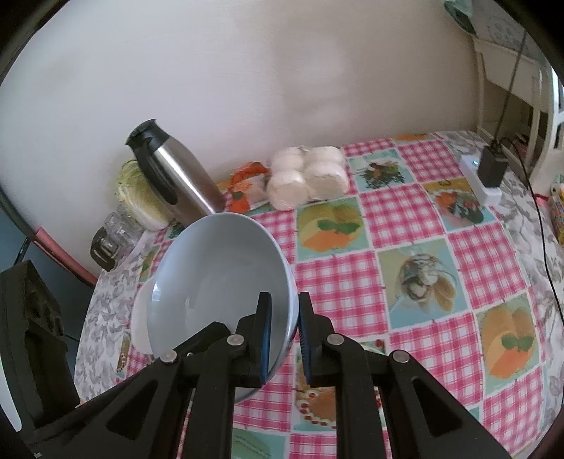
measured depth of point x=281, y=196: 37.5 cm
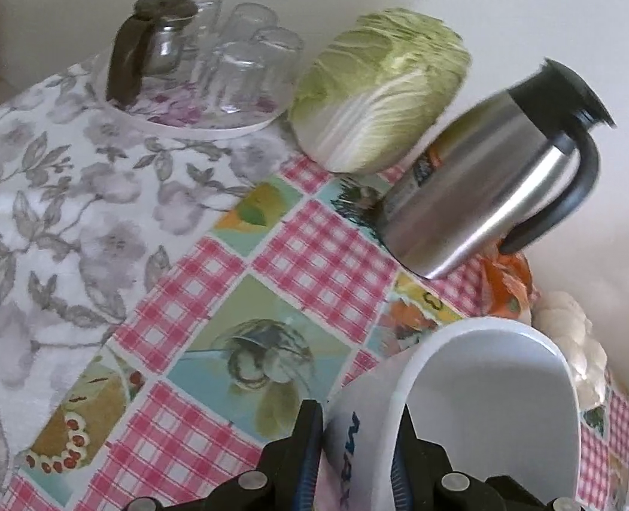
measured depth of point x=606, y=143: 37.2 cm
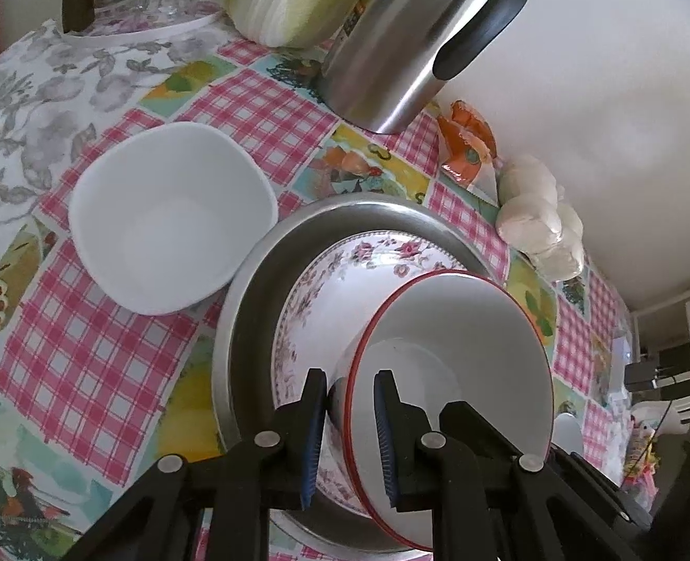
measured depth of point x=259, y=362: 14.0 cm
